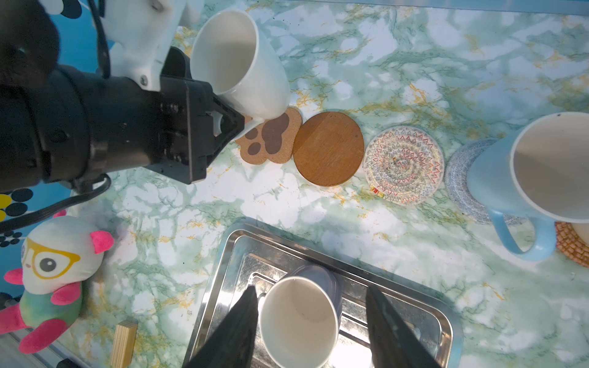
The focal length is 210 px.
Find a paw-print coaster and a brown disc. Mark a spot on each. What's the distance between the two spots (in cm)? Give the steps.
Paw-print coaster: at (267, 143), depth ≈ 34.6 cm
Brown disc: at (328, 150), depth ≈ 31.6 cm
Offset in the image plane ≈ 10.1 cm
Depth offset = 34.6 − 31.6 = 3.0 cm
Distance = √(offset in the image plane² + depth offset²) = √(10.1² + 3.0²) = 10.5 cm
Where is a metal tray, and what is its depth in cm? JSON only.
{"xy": [256, 257], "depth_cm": 32.4}
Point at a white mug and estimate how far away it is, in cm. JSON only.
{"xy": [242, 81], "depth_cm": 19.0}
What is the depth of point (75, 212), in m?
0.430
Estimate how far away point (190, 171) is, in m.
0.143
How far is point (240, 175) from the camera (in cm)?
35.3
